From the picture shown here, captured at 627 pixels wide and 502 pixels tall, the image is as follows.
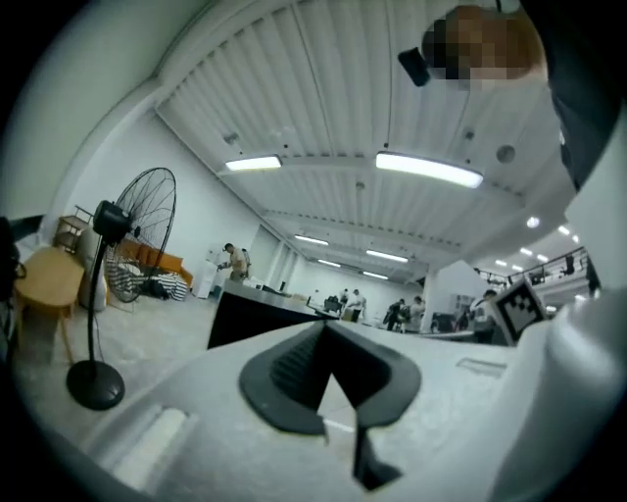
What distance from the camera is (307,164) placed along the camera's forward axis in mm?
2125

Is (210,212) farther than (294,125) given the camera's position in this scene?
Yes

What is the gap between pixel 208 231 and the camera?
321.2 centimetres

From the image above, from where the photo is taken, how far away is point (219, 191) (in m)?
3.268

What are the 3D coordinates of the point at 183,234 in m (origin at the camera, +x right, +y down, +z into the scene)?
(-3.020, -0.332, 2.652)

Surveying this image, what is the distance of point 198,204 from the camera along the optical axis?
283.6 cm

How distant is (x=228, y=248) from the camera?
3630mm

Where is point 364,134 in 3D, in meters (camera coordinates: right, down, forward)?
(0.599, -1.467, 1.565)

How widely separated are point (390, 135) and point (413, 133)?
289 millimetres

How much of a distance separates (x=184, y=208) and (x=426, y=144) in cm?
446.9

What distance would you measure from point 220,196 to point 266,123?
95.48 inches

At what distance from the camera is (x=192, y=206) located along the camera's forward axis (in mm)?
2714

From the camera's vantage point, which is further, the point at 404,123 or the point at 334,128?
the point at 334,128

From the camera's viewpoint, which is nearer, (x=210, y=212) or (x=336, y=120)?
(x=336, y=120)

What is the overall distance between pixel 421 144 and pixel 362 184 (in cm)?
115.2

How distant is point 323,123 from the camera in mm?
1569

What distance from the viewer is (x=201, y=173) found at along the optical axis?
2692mm

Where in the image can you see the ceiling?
(323, 107)
